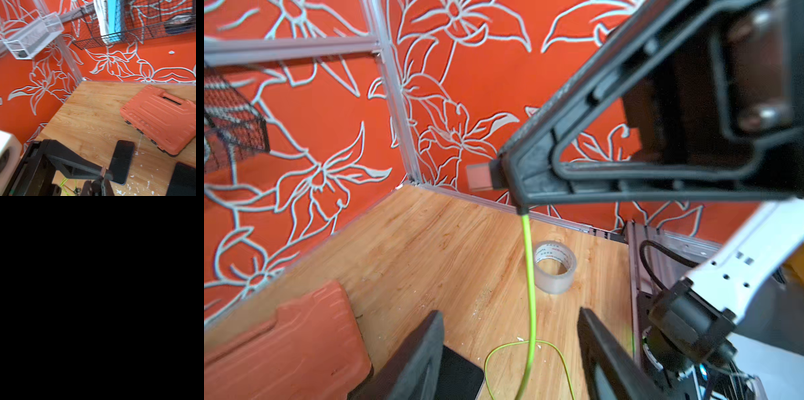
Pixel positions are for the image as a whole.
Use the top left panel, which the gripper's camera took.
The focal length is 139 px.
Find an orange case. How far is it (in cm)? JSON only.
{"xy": [165, 125], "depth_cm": 46.4}
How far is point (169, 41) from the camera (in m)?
0.565
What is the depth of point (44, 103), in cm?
85.6
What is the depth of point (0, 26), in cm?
62.9
